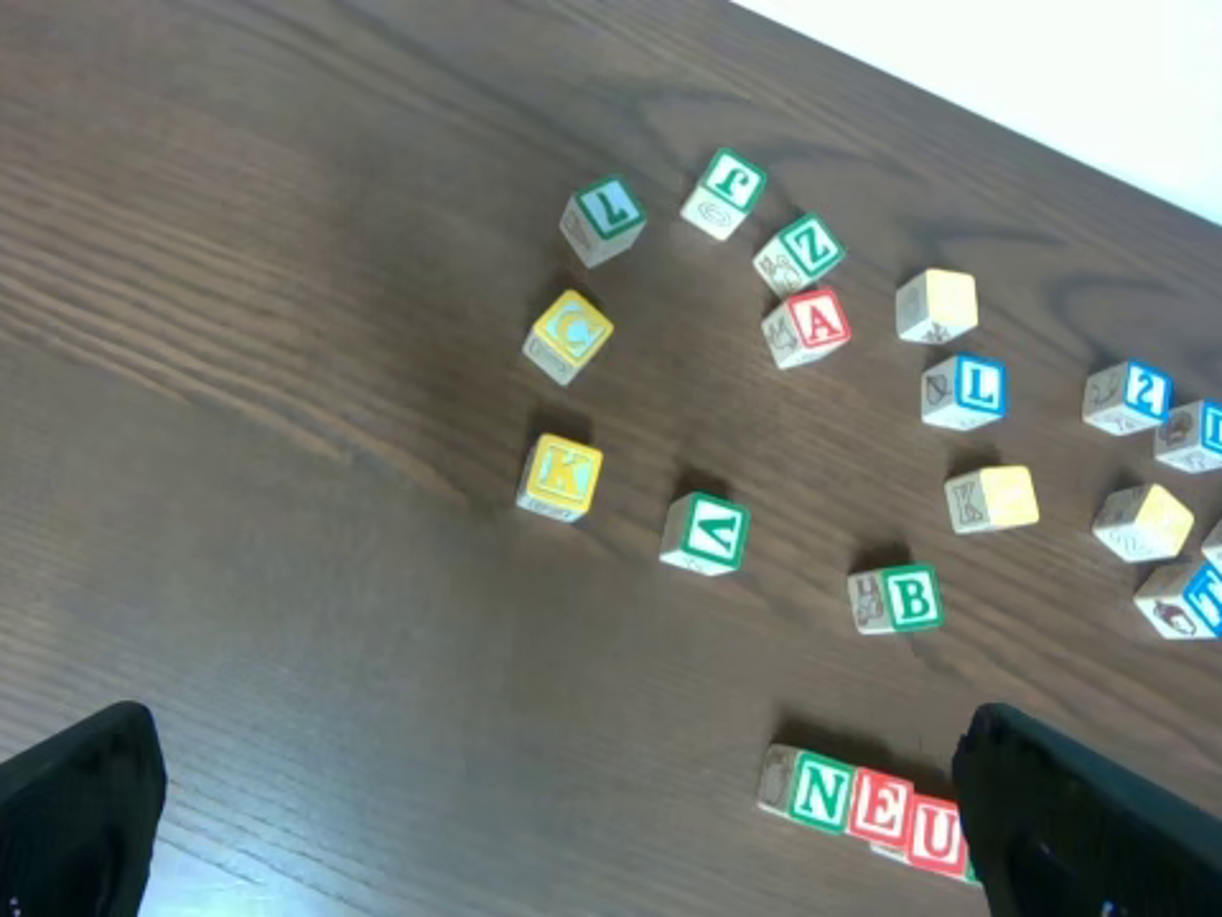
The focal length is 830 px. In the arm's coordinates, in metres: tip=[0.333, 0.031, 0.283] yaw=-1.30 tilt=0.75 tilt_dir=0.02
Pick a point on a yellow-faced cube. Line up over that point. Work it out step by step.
Yellow-faced cube: at (561, 462)
Where the gripper would land: (398, 701)
Gap right in the image ≈ 0.066 m
Gap up in the image ≈ 0.106 m
Image right, in the arm's axes = (cos(yaw), sin(yaw)) = (cos(-1.30), sin(-1.30)) = (0.267, -0.964)
Image up, in the arm's axes = (-sin(yaw), cos(yaw)) = (0.964, 0.267)
Move = gap right × image right + gap up × image up = 0.066 × (0.267, -0.964) + 0.106 × (0.964, 0.267) = (0.120, -0.035) m
Target = tip + move = (0.333, 0.031) + (0.120, -0.035) = (0.453, -0.004) m
Distance to move = √(0.120² + (-0.035)²) = 0.125 m
Lined up already (within 0.02 m)? 0.125 ≥ 0.02, so no
